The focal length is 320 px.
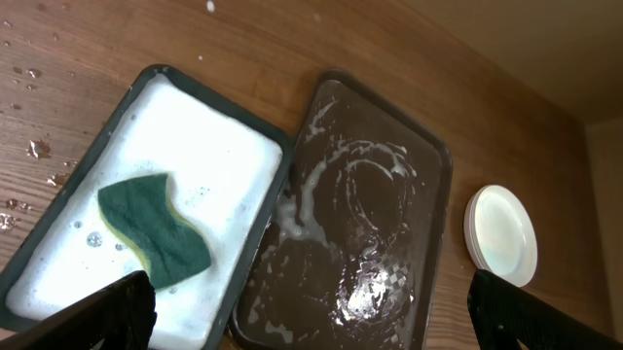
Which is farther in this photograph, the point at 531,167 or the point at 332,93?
the point at 531,167

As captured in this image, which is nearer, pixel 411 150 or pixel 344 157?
pixel 344 157

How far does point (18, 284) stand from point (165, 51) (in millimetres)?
277

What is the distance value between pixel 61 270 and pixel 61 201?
6.2cm

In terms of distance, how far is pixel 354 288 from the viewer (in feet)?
1.399

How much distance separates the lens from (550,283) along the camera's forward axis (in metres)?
0.648

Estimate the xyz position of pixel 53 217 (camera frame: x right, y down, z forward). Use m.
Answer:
(-0.234, 0.037, 0.281)

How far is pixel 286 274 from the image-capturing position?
385 mm

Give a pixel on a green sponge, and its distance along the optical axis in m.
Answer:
(156, 228), 0.302 m

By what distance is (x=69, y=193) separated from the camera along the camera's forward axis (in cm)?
29.0

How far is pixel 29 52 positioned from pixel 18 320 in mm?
252

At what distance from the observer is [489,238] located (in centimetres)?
57.2

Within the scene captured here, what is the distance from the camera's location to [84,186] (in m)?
0.300

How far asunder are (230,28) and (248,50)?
3.7 centimetres

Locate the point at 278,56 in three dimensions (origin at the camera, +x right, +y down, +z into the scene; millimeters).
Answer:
(-49, -171, 453)

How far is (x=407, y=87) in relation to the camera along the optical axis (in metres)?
0.570

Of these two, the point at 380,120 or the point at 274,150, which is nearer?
the point at 274,150

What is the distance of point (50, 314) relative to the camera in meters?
0.268
